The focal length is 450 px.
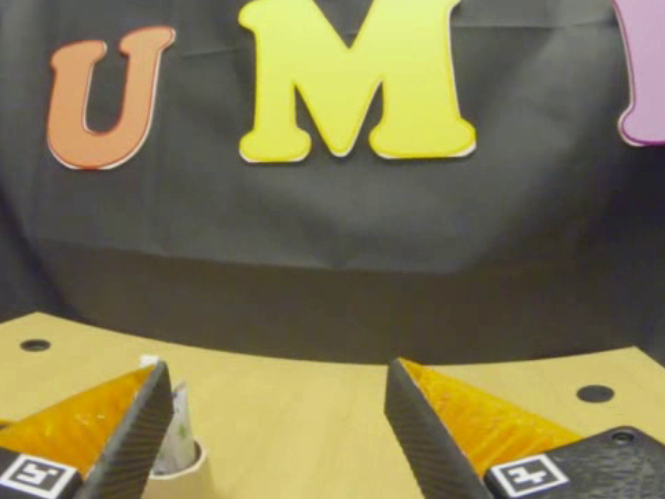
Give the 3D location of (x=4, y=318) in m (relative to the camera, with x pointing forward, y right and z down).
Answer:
(0.783, -0.719, 0.218)

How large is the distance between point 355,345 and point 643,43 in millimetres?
651

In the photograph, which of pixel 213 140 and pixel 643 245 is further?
pixel 213 140

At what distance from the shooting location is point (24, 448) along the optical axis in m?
0.080

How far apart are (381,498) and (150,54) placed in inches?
33.21

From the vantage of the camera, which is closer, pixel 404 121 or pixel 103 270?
pixel 404 121

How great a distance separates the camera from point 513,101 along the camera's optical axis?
54.1 cm

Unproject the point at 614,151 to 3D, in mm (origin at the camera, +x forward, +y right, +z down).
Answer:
(495, 388, -126)

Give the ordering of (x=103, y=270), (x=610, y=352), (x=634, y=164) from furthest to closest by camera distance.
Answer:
1. (x=103, y=270)
2. (x=610, y=352)
3. (x=634, y=164)

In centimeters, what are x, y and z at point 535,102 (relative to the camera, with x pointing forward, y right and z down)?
(52.9, 28.6, -21.3)

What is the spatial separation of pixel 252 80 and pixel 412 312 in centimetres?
47.6

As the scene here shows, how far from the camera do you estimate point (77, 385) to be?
0.504 metres

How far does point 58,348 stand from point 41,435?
638mm

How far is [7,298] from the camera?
2.521 ft

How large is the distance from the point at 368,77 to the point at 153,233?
0.435 metres

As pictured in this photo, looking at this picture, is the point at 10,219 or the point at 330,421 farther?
the point at 10,219

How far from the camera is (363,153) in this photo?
61.3cm

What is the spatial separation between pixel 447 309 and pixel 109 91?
0.732 m

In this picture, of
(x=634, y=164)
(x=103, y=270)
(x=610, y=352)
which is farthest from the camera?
(x=103, y=270)

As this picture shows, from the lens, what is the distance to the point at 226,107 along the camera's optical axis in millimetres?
659

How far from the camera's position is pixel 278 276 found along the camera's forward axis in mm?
631

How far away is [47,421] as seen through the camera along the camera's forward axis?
97 mm

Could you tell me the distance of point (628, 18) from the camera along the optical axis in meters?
0.441
